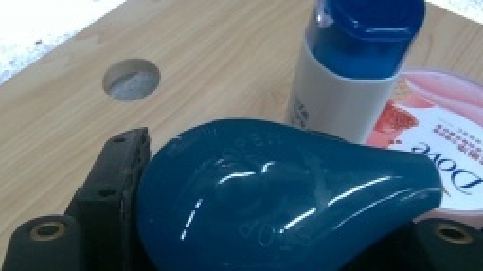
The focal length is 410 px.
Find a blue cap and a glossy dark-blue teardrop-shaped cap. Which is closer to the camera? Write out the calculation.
Blue cap: at (364, 27), depth ≈ 12.8 cm
Glossy dark-blue teardrop-shaped cap: at (269, 199), depth ≈ 7.4 cm
Compare the depths: 7.4 < 12.8
Answer: glossy dark-blue teardrop-shaped cap
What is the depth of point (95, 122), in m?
0.329
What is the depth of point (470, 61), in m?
0.339
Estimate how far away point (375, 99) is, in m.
0.147
